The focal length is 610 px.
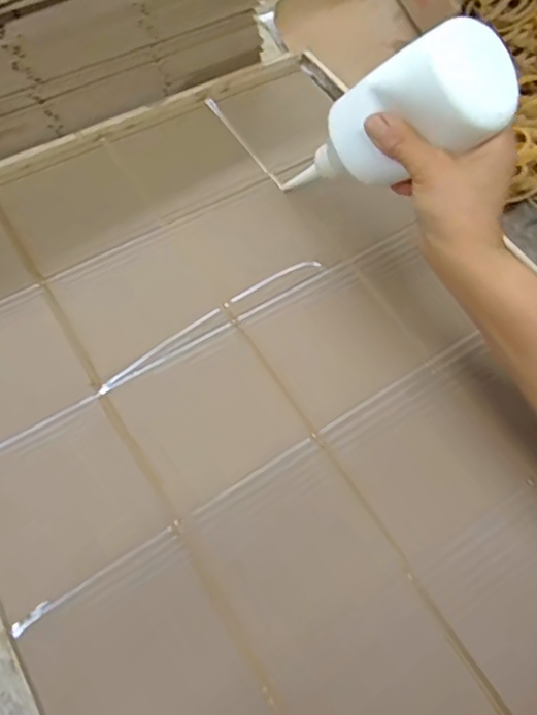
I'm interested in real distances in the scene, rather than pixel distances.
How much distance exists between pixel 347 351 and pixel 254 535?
15.7 cm

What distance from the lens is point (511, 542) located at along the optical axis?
1.326ft

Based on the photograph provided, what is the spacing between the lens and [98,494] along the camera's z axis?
1.307 feet

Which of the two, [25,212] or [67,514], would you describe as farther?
[25,212]

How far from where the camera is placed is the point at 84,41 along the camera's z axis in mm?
475

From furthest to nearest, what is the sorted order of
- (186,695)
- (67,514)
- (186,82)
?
(186,82) → (67,514) → (186,695)

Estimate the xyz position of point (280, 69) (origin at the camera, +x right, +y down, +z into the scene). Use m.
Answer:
(0.013, -0.294, 0.595)

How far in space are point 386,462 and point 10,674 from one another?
0.846 ft

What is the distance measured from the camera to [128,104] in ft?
1.791

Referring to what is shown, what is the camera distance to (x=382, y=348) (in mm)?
474

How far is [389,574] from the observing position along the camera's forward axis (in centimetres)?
39.6

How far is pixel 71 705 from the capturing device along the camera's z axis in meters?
0.351

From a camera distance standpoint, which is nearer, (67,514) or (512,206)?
(67,514)

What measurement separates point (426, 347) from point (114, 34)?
0.362 metres

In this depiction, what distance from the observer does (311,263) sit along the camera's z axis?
49.5cm

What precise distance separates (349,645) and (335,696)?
2.8cm

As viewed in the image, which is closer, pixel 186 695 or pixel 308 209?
pixel 186 695

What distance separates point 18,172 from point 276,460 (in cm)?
33.7

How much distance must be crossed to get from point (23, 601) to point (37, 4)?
1.348 ft

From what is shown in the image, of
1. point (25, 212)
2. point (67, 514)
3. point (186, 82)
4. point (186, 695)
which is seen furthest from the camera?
point (186, 82)

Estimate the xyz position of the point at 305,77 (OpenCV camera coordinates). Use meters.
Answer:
(0.038, -0.285, 0.593)

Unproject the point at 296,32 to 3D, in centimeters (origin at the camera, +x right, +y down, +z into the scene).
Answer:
(3.1, -35.4, 63.1)

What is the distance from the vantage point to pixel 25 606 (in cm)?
37.6
